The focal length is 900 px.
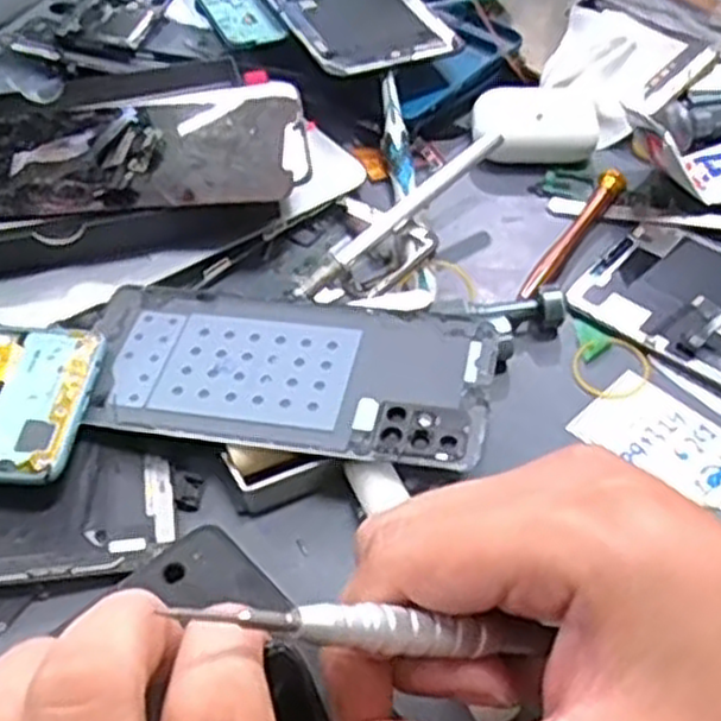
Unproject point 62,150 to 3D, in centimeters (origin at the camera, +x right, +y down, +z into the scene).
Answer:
(-12.6, -8.9, 39.0)

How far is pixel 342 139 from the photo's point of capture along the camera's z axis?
44.7 centimetres

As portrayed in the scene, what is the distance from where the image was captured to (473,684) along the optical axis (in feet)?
0.685

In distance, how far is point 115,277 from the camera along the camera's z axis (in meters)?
0.372

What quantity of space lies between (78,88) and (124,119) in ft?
0.217

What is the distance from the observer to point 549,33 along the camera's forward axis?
0.481 m

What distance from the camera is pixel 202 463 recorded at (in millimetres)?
315

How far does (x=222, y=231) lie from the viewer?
378 mm

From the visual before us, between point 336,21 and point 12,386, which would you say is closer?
point 12,386

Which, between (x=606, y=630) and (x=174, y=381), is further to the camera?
(x=174, y=381)

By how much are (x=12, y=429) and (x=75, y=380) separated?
0.029m

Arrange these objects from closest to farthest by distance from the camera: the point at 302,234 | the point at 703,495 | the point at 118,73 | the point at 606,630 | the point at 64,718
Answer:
the point at 64,718 → the point at 606,630 → the point at 703,495 → the point at 302,234 → the point at 118,73

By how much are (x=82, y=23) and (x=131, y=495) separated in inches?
11.44

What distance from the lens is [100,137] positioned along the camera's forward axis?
387mm

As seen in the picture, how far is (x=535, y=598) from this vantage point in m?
0.190

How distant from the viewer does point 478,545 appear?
0.639ft

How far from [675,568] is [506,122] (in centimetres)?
28.5

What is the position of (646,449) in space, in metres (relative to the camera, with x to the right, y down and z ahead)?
(0.103, 0.032, 0.321)

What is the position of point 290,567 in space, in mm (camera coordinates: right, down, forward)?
(-23, 67, 292)

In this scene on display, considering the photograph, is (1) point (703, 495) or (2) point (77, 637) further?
(1) point (703, 495)

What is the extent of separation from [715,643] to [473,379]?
0.152 metres

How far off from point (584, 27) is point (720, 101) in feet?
0.266

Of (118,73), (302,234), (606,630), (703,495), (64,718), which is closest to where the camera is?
(64,718)
